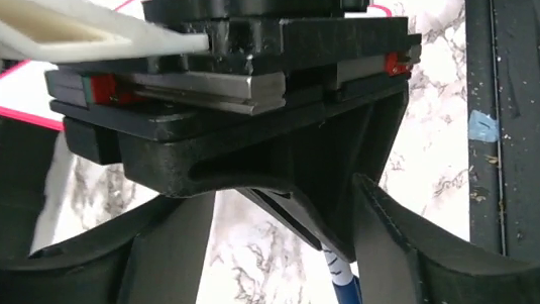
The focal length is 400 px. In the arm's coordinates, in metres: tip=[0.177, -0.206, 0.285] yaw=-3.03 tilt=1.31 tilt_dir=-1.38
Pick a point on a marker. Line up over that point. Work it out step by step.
Marker: at (345, 282)
Where the gripper would land: (278, 184)
Offset right in the picture ≈ 0.015 m
Offset up in the picture ≈ -0.032 m
Picture right, in the arm's axes = (cos(yaw), sin(yaw)) = (cos(-3.03), sin(-3.03)) = (-0.994, -0.111)
Picture up, in the arm's axes = (-sin(yaw), cos(yaw)) = (0.111, -0.994)
Move = offset right * picture right + offset up * picture up = 0.015 * (-0.994, -0.111) + (-0.032) * (0.111, -0.994) = (-0.018, 0.030) m
Target = tip + move = (0.177, -0.206) + (-0.018, 0.030) = (0.159, -0.176) m
Distance to move = sqrt((-0.018)^2 + 0.030^2) = 0.035 m
Lined up to begin with (within 0.02 m)? 0.035 >= 0.02, so no
